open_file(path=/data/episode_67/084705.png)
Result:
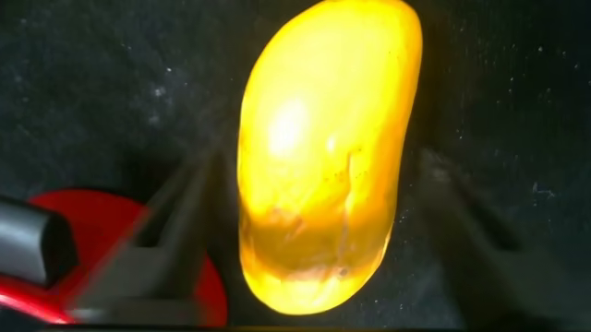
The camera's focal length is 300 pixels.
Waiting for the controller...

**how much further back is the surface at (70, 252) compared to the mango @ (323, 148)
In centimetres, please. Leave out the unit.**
2.4

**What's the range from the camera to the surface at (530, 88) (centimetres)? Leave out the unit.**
11.2

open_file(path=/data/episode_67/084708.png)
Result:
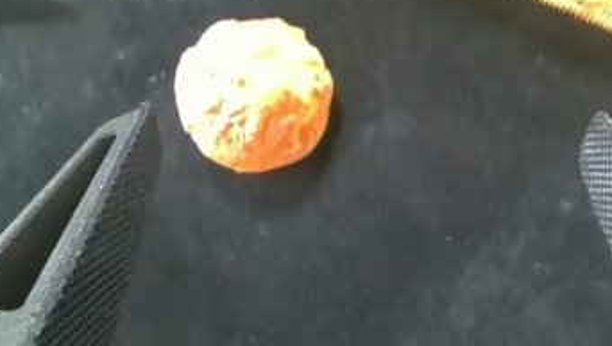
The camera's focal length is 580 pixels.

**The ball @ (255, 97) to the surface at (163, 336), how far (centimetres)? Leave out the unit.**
12.3

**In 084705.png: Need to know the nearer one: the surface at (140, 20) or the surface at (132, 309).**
surface at (132, 309)

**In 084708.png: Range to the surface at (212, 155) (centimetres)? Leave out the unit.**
27.7

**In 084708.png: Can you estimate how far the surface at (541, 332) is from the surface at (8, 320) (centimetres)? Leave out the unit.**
21.8

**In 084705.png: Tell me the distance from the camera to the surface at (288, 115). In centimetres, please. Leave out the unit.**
8.1

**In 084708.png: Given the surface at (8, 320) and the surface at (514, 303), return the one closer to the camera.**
surface at (8, 320)

